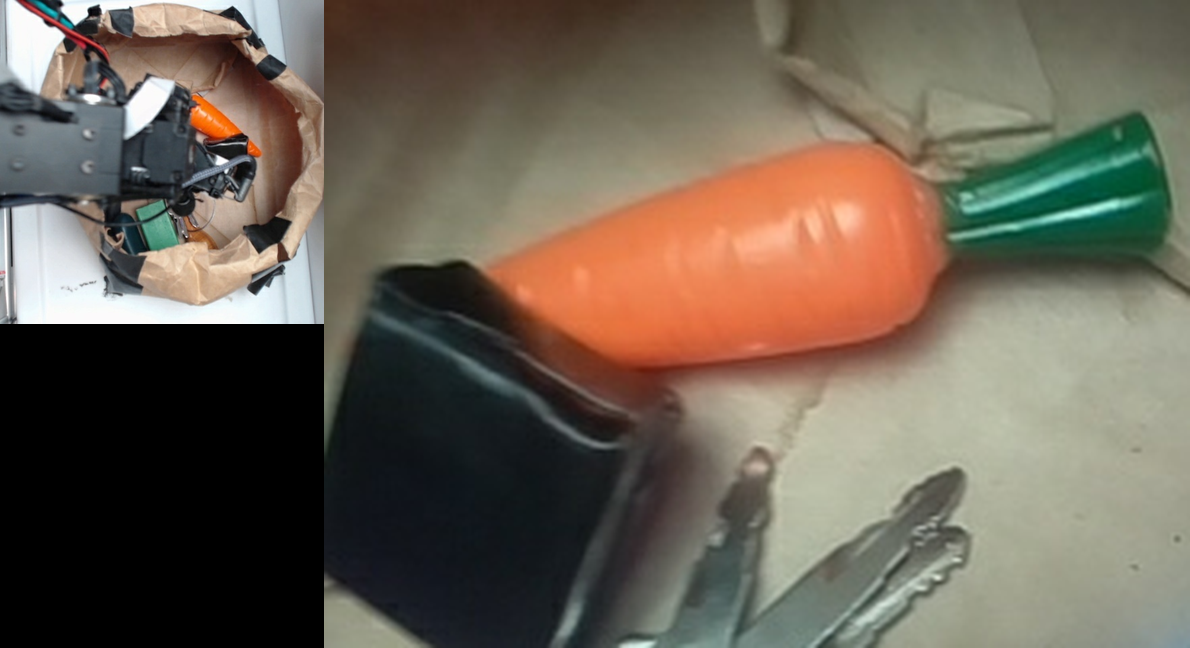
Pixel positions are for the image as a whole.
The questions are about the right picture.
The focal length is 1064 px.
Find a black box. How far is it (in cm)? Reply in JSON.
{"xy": [470, 482], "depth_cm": 14.4}
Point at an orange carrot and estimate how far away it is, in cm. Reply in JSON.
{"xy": [735, 261], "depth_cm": 15.1}
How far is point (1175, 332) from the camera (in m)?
0.162
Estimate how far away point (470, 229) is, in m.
0.180
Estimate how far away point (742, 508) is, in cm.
16.4
